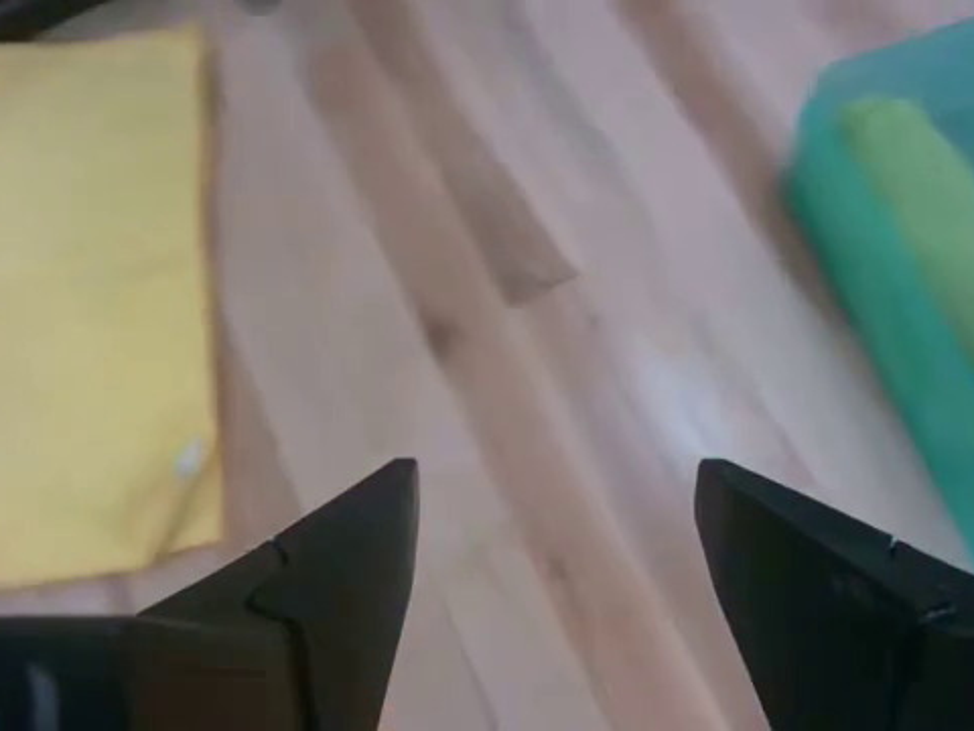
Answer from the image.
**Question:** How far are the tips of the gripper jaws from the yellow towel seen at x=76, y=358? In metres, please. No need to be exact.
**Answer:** It measures 0.33 metres.

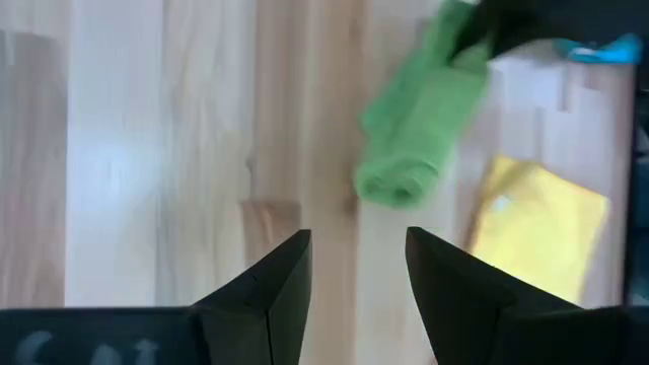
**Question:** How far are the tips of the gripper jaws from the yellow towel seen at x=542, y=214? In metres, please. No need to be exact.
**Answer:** It measures 0.26 metres.

